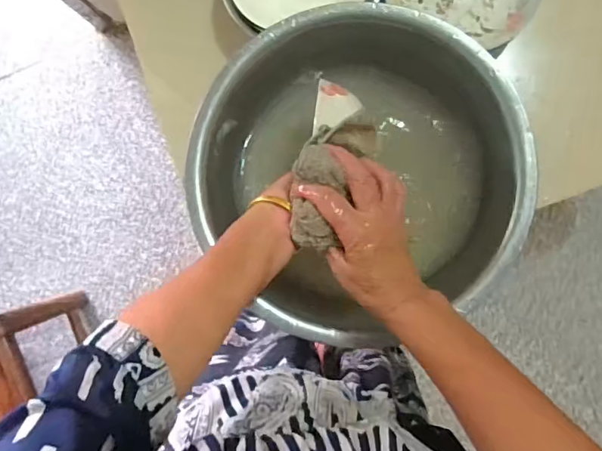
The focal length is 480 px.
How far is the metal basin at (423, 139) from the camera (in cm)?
52.8
